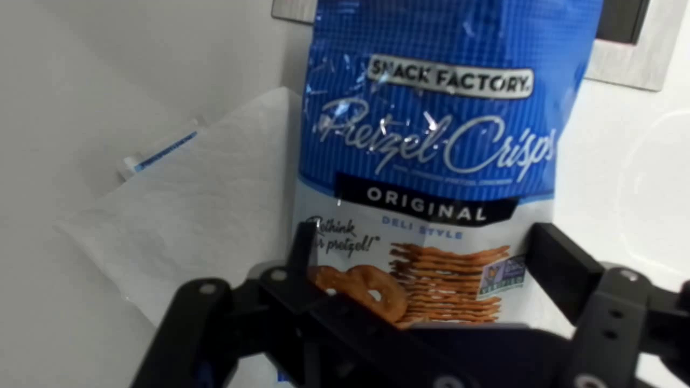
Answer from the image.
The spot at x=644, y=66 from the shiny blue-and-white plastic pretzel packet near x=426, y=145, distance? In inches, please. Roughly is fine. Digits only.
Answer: 5
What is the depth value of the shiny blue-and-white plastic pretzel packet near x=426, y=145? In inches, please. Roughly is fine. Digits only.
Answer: 5
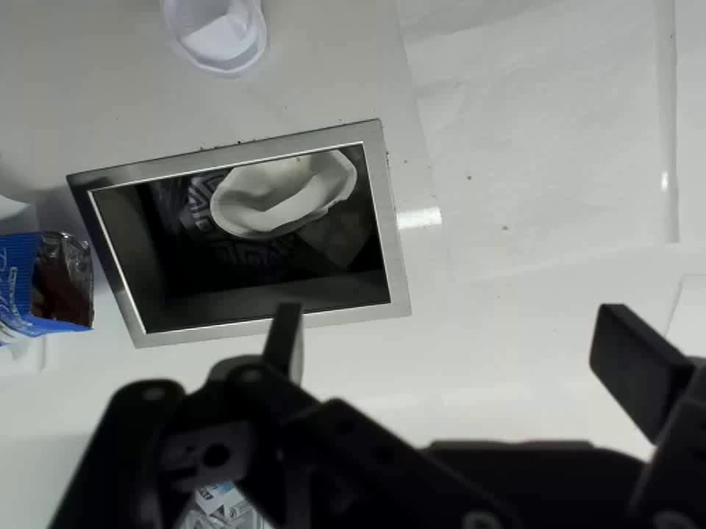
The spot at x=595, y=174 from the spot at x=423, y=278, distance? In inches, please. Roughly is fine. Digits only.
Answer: 7
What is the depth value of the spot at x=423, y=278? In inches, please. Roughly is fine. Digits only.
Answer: 20
